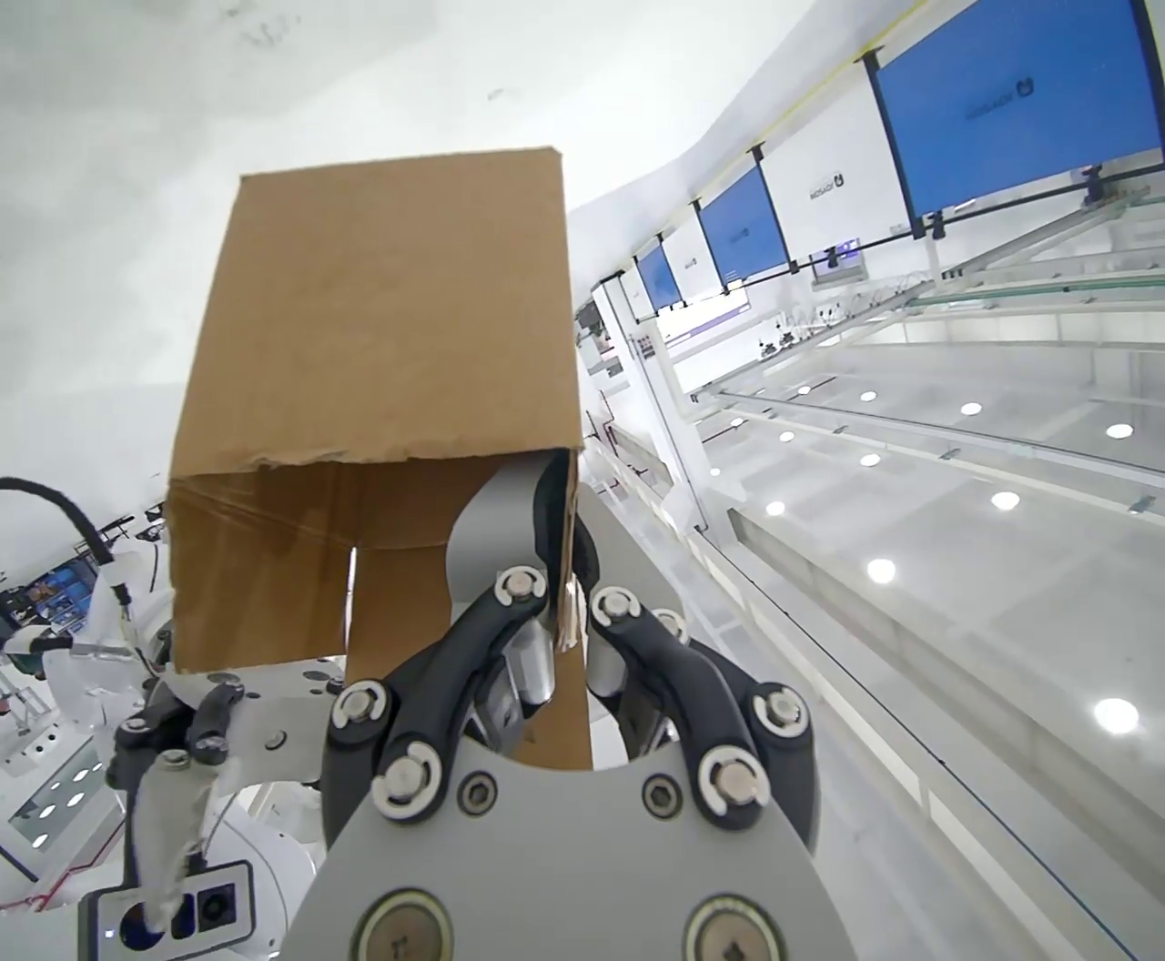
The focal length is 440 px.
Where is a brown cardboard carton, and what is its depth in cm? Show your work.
Position in the image: (386, 341)
Opposite edges: (180, 426), (578, 408)
Apparent size = sqrt((578 - 180)^2 + (426 - 408)^2) = 398 px
Actual size ≈ 9.8 cm
Depth = focal length * actual size / apparent size = 440 * 9.8 / 398 = 10.8 cm
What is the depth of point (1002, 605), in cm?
373.7
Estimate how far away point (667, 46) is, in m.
0.25
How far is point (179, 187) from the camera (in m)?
0.17
